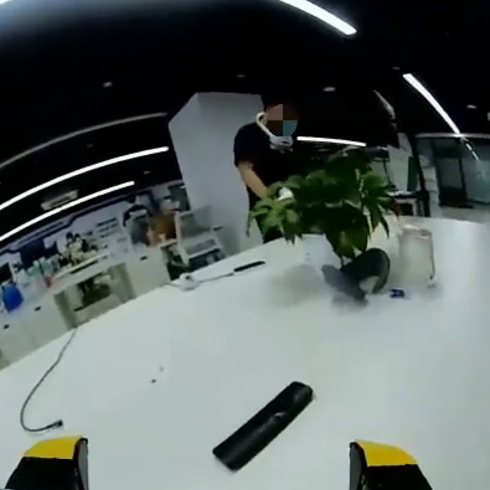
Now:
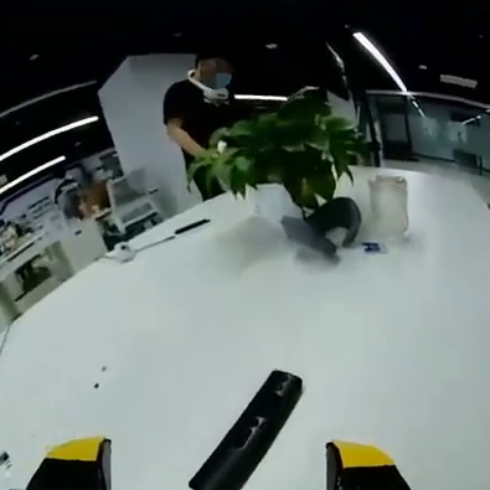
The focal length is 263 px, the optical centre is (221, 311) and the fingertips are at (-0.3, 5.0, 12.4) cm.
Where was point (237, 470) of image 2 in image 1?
[252, 445]
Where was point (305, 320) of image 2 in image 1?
[328, 350]
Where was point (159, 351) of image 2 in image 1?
[208, 362]
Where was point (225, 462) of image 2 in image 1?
[244, 438]
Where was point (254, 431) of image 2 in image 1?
[271, 420]
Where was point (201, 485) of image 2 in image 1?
[223, 453]
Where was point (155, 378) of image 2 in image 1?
[202, 381]
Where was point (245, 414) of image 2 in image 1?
[265, 408]
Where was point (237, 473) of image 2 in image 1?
[252, 447]
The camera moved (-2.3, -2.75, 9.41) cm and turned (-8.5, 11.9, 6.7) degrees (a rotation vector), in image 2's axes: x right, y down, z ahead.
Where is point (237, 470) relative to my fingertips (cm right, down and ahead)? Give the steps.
Same point in image 1: (252, 445)
Lens distortion: too large to triangulate
Depth by eye ≈ 19.8 cm
Right of the camera ≈ 1.4 cm
Down from the camera ≈ 13.8 cm
Offset = (right, down, depth) - fingertips = (1.4, 13.8, 19.8) - (-0.3, 5.0, 12.4) = (1.7, 8.8, 7.4) cm
Between the fingers? no
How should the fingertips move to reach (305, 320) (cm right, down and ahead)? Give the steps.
Same point in image 1: (328, 350)
Lens distortion: too large to triangulate
Depth by eye ≈ 34.0 cm
Right of the camera ≈ 11.3 cm
Down from the camera ≈ 1.3 cm
Offset = (right, down, depth) - fingertips = (11.3, 1.3, 34.0) - (-0.3, 5.0, 12.4) = (11.6, -3.7, 21.6) cm
Between the fingers? no
